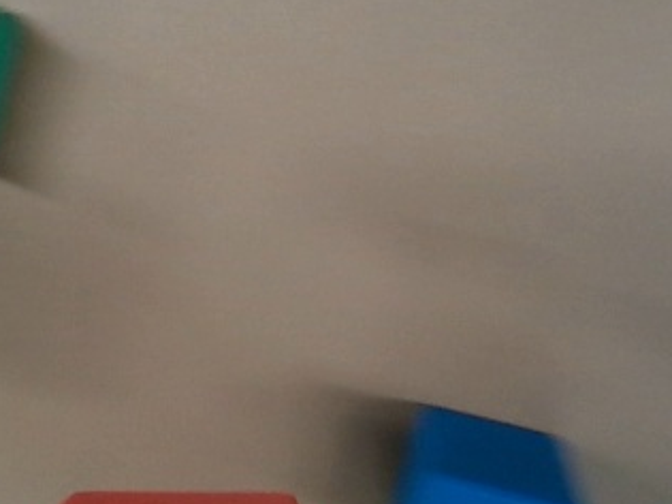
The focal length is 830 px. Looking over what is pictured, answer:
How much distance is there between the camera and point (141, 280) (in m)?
0.29

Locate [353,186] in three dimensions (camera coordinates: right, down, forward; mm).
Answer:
(5, -21, 280)

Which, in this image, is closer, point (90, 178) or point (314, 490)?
point (90, 178)

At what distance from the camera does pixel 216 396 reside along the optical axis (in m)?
0.30

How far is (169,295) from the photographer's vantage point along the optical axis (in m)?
0.29

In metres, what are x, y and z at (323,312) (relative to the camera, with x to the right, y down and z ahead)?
(-0.005, 0.022, 0.292)

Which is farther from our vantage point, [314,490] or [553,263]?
[314,490]

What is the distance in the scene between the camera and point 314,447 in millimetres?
306

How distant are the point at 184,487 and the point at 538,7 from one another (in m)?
0.21

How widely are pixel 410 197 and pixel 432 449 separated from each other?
8.2cm

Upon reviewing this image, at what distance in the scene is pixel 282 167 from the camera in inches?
11.01

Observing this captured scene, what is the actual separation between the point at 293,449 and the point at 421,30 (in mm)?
154

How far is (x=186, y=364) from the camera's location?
30.2 centimetres

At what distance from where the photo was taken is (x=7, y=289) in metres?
0.30

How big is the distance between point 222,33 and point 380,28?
0.166ft

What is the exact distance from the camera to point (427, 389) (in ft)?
0.97

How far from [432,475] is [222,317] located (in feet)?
0.30

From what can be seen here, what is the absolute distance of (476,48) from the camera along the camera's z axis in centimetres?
26.5

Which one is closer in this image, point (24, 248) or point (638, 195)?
point (638, 195)

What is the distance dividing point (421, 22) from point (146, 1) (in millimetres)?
89

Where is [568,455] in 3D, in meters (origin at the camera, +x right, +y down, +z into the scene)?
(0.081, 0.072, 0.297)
